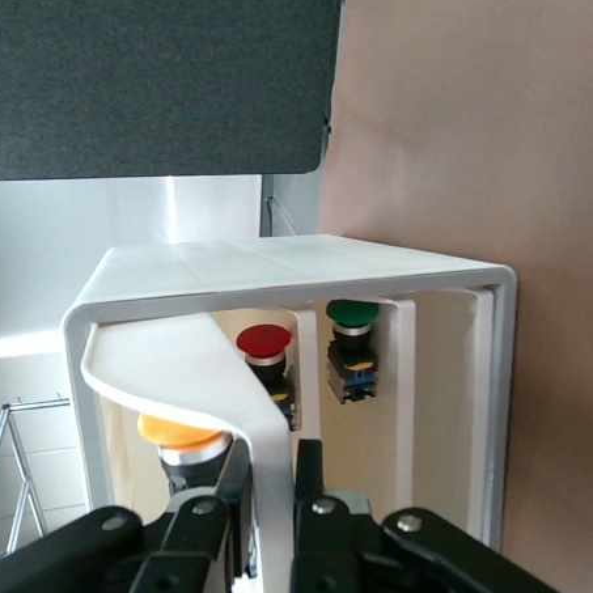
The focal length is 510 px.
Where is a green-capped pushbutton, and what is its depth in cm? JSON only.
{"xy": [352, 314], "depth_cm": 36.5}
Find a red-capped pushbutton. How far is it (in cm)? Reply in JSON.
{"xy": [262, 341], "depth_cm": 35.8}
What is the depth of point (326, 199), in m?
0.743
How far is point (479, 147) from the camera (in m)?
0.388
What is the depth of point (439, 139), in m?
0.442
